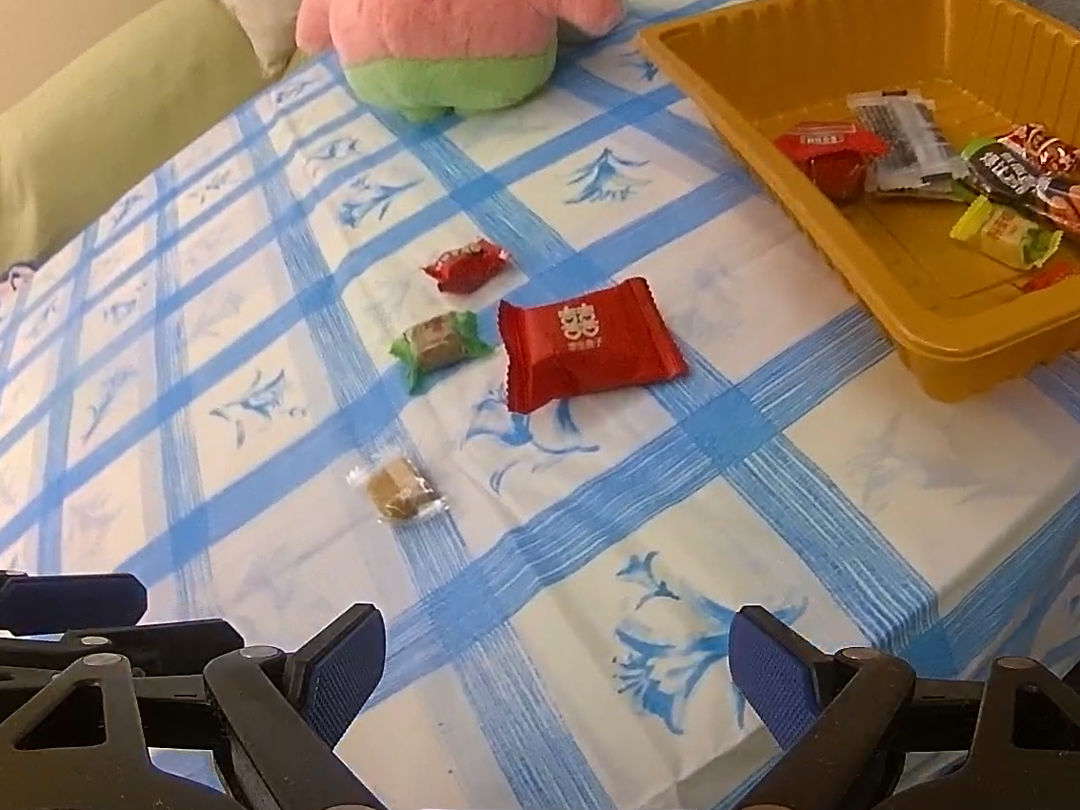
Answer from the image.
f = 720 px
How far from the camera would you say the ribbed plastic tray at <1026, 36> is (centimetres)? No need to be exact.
27 cm
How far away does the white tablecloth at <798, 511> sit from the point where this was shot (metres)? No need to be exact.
0.22 m
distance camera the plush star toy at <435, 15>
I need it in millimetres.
378 mm
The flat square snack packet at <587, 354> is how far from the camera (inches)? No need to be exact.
10 in
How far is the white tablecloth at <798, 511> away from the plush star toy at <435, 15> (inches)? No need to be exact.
14 in
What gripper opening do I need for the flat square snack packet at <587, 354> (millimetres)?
37 mm
